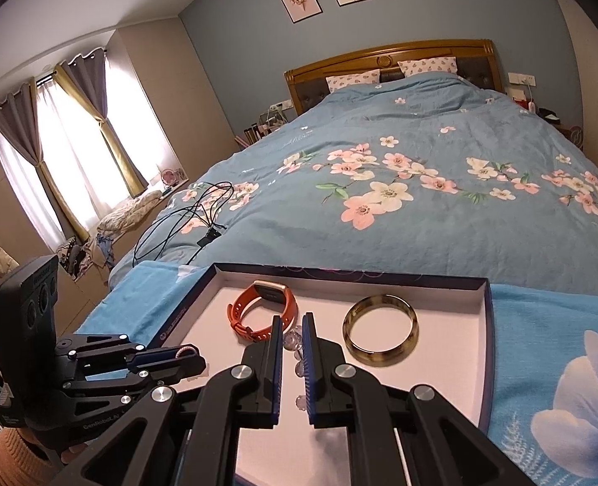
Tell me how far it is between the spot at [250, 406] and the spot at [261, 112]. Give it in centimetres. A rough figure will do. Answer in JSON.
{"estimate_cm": 278}

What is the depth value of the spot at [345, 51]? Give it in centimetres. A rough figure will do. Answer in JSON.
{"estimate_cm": 166}

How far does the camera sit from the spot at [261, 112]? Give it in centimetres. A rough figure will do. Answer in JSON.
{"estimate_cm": 242}

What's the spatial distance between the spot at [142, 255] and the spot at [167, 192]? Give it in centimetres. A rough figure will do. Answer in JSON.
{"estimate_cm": 165}

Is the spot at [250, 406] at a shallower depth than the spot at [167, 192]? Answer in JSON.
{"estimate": true}

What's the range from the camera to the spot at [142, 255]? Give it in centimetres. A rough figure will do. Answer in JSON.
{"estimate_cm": 79}

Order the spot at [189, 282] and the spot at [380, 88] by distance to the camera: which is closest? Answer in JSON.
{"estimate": "spot at [189, 282]"}

